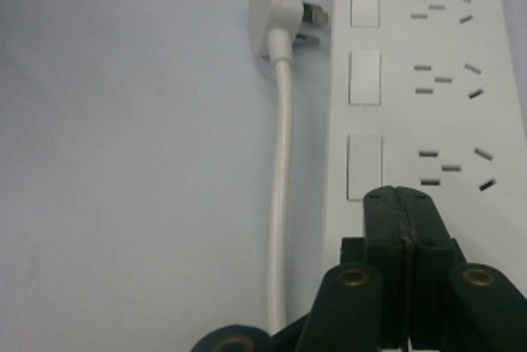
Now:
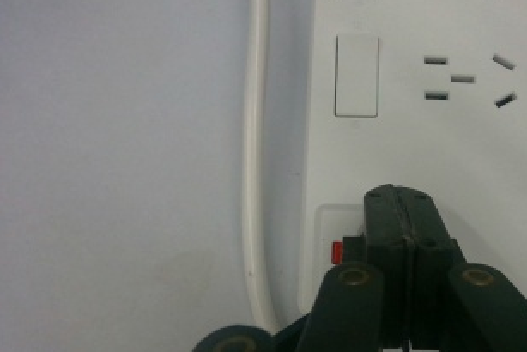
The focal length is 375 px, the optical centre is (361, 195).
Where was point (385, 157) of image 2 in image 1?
hidden
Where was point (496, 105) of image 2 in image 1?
[480, 189]
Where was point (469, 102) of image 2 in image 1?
[457, 186]
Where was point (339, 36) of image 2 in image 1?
[349, 136]
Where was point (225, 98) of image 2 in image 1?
[253, 183]
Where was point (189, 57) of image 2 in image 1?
[224, 150]
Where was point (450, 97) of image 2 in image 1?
[442, 182]
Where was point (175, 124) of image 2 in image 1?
[211, 205]
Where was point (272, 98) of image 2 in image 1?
[292, 183]
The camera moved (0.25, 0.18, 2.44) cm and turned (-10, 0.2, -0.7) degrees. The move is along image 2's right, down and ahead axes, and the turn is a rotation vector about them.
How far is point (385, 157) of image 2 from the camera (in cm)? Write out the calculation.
In image 1: hidden, so can't triangulate
Estimated depth ≈ 11.7 cm
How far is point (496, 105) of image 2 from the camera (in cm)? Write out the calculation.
In image 1: (480, 189)
Lens distortion: small
Without the rotation = (480, 189) rotated by (10, -0.2, 0.7) degrees = (481, 124)
Disparity in y = 124 - 105 = 19 px
Pixels from centre = 124 - 195 = -71 px
Depth = (focal length * move down - pixels from centre * move ahead) / disparity = (375 * 0.18 - (-71) * 2.44) / 19 = (67.5 - (-173.24)) / 19 = 240.74 / 19 = 12.7 cm
